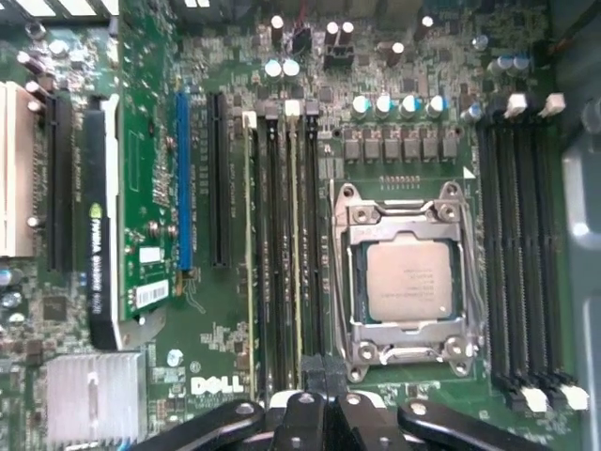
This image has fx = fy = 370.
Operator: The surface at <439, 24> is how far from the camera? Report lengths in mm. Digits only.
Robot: 205
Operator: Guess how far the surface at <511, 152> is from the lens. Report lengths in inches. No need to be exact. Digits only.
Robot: 8
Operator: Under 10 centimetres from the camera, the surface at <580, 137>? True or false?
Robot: false
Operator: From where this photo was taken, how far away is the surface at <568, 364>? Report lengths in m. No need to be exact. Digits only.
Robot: 0.19
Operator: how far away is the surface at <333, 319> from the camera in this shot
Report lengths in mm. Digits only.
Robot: 192
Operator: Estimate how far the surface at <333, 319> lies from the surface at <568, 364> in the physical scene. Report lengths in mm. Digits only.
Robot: 127
